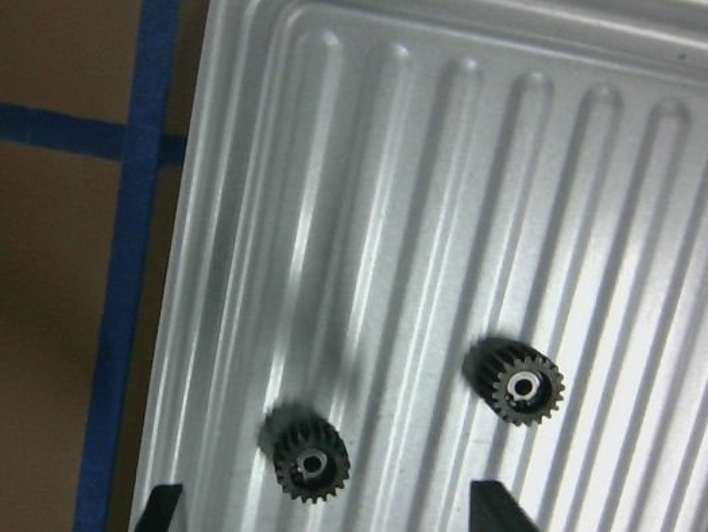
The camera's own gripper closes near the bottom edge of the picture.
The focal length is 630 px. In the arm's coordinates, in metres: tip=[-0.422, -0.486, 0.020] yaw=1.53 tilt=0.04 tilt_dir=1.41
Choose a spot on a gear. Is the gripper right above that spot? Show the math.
Gear: at (310, 455)
Spot straight below the gripper: (318, 479)
Gap right in the picture ≈ -0.002 m
Gap up in the picture ≈ 0.006 m
Picture right, in the arm's axes = (cos(yaw), sin(yaw)) = (cos(1.53), sin(1.53)) = (0.041, 0.999)
Picture up, in the arm's axes = (-sin(yaw), cos(yaw)) = (-0.999, 0.041)
Move = gap right × picture right + gap up × picture up = -0.002 × (0.041, 0.999) + 0.006 × (-0.999, 0.041) = (-0.006, -0.002) m
Goal = tip + move = (-0.422, -0.486) + (-0.006, -0.002) = (-0.428, -0.488) m
Distance to move = √((-0.006)² + (-0.002)²) = 0.006 m
Lined up (within 0.02 m)? 0.006 < 0.02, so yes
